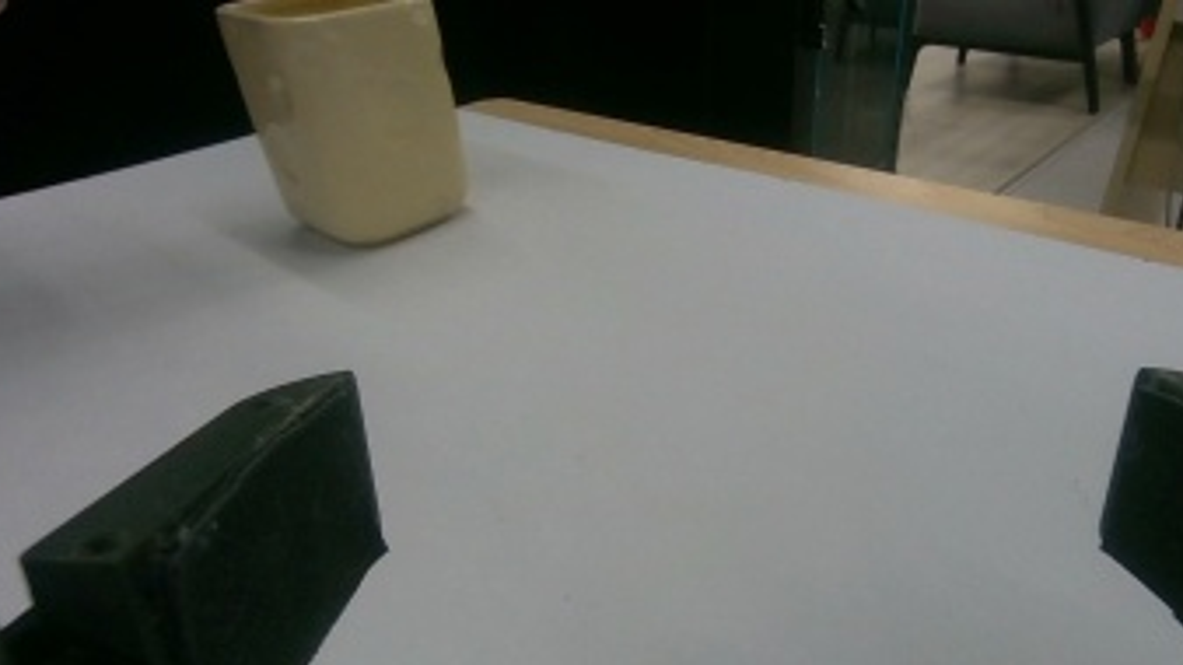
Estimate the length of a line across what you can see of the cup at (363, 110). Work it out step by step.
True size ≈ 10.0 cm
Edge pixels: (256, 133), (448, 93)
Apparent size = sqrt((448 - 256)^2 + (133 - 93)^2) = 196 px
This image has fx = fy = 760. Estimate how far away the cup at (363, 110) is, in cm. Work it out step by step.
Depth = focal length * true size / apparent size = 760 * 10.0 / 196 = 38.8 cm
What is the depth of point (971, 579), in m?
0.206
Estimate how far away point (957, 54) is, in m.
3.881
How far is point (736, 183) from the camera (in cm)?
46.3
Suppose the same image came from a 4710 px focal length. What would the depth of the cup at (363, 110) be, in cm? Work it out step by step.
Depth = focal length * true size / apparent size = 4710 * 10.0 / 196 = 240.3 cm
